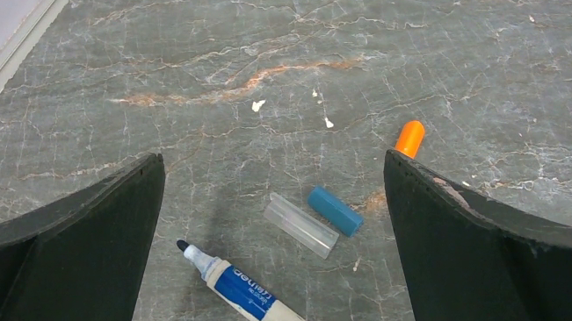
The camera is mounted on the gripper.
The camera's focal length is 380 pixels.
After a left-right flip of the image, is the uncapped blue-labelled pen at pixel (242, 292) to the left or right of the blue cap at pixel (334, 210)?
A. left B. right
B
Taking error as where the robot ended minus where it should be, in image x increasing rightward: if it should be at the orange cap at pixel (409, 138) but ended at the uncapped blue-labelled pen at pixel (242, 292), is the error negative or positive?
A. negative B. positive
A
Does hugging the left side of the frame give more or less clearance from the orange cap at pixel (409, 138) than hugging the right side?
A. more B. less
A
